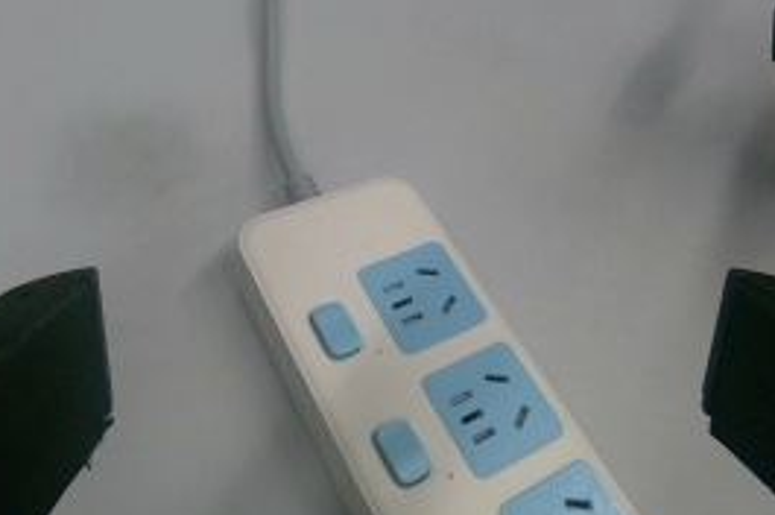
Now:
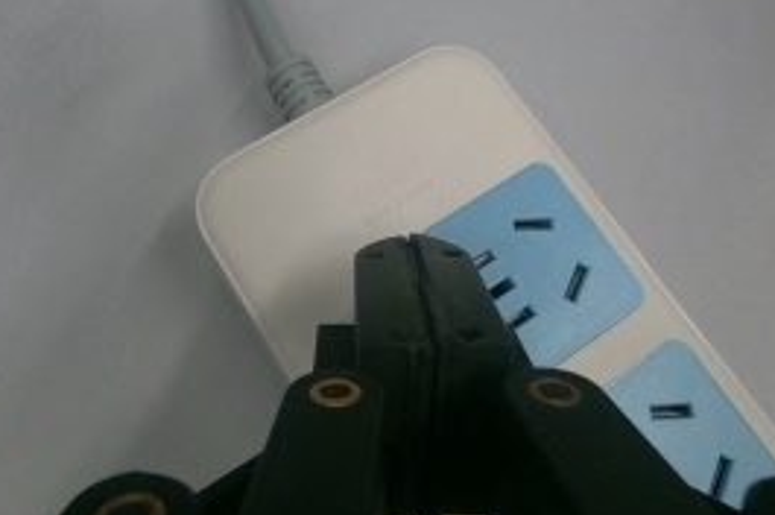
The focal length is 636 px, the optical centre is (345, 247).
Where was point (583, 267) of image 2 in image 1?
[454, 298]
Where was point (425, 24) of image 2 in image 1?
[383, 172]
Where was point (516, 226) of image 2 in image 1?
[417, 271]
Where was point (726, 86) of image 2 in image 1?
[565, 230]
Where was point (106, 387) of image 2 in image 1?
[158, 349]
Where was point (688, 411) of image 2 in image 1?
[505, 379]
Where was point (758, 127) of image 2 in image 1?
[583, 256]
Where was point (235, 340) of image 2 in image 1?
[243, 333]
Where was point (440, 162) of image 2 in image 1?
[379, 234]
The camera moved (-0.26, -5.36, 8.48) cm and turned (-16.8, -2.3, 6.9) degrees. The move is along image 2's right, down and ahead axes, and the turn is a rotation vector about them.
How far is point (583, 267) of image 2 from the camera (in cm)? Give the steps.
Same point in image 1: (454, 298)
Lens distortion: small
Without the rotation = (454, 298) rotated by (16.8, 2.3, -6.9) degrees = (477, 94)
Parallax in y = 94 - 267 = -173 px
Pixels from centre = 94 - 247 = -153 px
Depth = (focal length × move down - pixels from centre × move ahead) / parallax = (636 × (-5.36) - (-153) × 8.48) / (-173) = (-3408.96 - (-1297.44)) / (-173) = -2111.52 / (-173) = 12.2 cm
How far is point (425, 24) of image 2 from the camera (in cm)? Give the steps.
Same point in image 1: (383, 172)
Lens distortion: small
Without the rotation = (383, 172) rotated by (16.8, 2.3, -6.9) degrees = (391, -36)
Parallax in y = -36 - 24 = -60 px
Pixels from centre = -36 - 247 = -283 px
Depth = (focal length × move down - pixels from centre × move ahead) / parallax = (636 × (-5.36) - (-283) × 8.48) / (-60) = (-3408.96 - (-2399.84)) / (-60) = -1009.12 / (-60) = 16.8 cm
